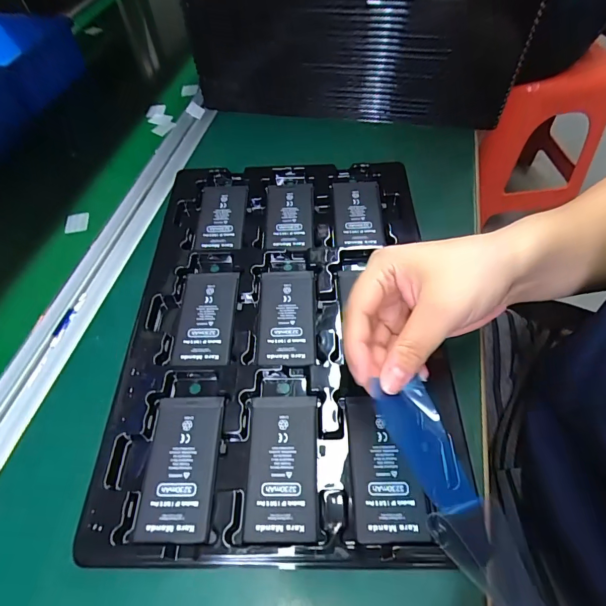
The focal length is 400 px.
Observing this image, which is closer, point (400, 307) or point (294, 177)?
point (400, 307)

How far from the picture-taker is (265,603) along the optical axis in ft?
0.704

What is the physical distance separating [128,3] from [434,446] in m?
1.036

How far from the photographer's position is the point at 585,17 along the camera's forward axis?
31.99 inches

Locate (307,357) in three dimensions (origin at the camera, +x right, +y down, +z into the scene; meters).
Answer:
(0.003, 0.039, 0.289)

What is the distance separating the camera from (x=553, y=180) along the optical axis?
135.9cm

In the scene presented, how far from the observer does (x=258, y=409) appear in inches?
10.58

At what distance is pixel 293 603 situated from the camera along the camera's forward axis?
0.214 m

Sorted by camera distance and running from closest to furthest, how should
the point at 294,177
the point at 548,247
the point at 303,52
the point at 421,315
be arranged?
the point at 421,315, the point at 548,247, the point at 294,177, the point at 303,52

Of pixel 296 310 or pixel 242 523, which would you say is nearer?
pixel 242 523

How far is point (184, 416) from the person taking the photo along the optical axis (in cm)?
26.7

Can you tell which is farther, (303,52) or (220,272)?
(303,52)

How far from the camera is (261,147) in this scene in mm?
512

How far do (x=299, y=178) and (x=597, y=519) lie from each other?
34.8cm

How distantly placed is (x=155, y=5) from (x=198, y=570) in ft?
3.391

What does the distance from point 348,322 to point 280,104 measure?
48.9 cm

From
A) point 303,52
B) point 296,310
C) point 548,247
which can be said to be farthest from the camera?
point 303,52

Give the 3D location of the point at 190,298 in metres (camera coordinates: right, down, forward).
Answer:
(-0.091, -0.003, 0.324)

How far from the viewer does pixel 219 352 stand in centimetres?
29.3

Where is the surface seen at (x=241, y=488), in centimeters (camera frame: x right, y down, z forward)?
(-3.7, 11.3, 24.3)

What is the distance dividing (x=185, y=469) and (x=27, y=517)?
9.6cm

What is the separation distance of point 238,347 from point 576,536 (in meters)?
0.240

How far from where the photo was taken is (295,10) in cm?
38.8
